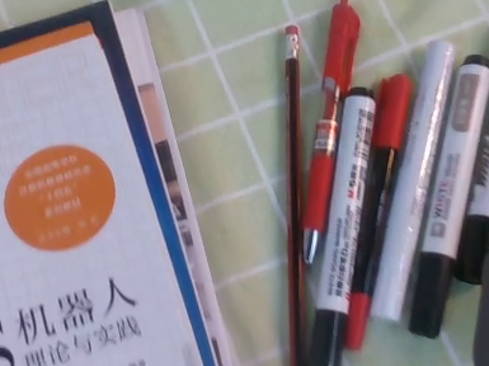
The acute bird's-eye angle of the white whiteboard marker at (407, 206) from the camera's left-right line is 74 deg.
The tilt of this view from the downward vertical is 16 deg.
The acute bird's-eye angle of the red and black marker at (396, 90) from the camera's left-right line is 79 deg.
